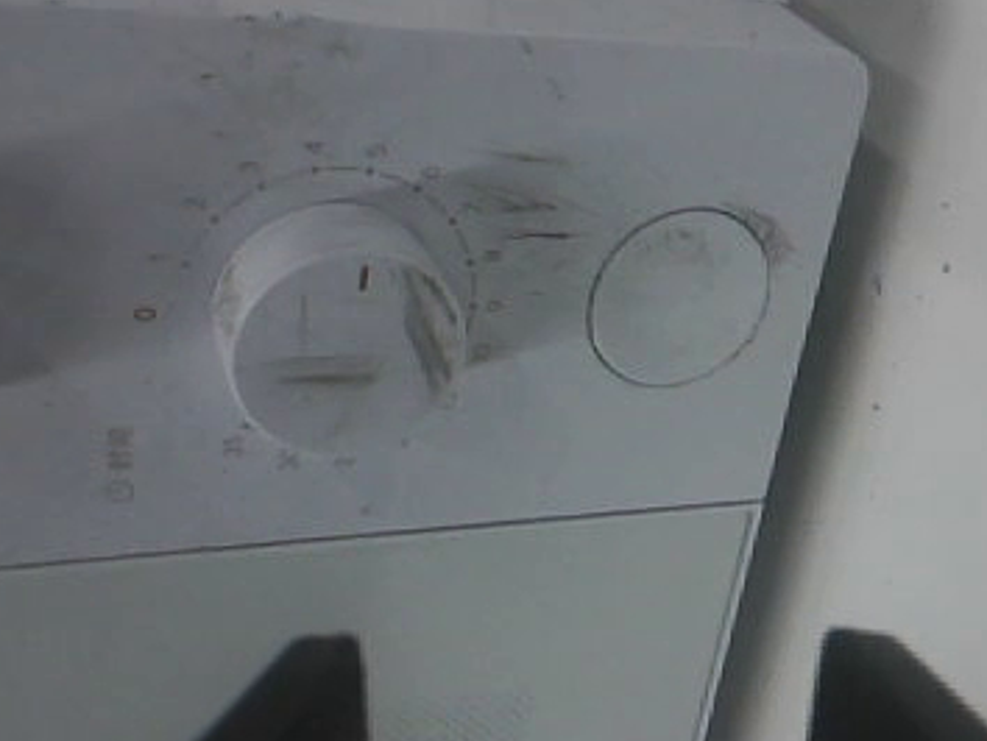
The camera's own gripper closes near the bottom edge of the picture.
### left/right distance from the fingertips to the round button at (x=681, y=291)
(in cm)
2.1 cm right.

### What distance is the round button at (x=681, y=291) from the camera at, in cm?
24.8 cm.

